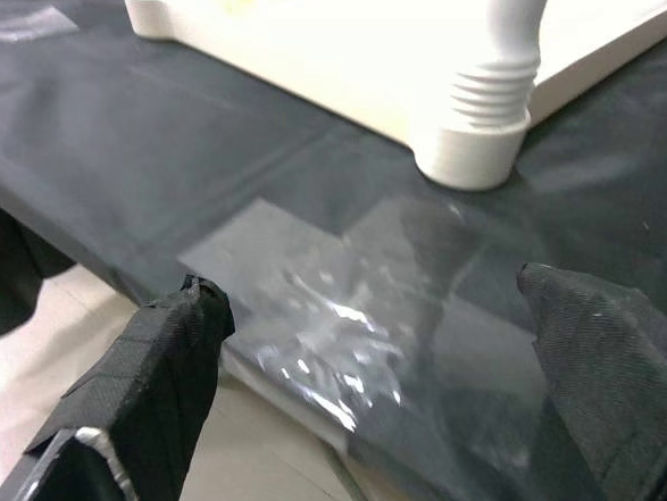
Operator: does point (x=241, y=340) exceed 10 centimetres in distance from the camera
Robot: Yes
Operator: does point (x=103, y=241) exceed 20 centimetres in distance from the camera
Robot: Yes
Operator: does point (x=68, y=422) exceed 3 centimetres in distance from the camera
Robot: Yes
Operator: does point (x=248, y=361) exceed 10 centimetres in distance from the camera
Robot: Yes
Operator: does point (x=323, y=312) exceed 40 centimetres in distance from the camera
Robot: No
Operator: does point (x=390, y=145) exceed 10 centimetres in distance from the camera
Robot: Yes
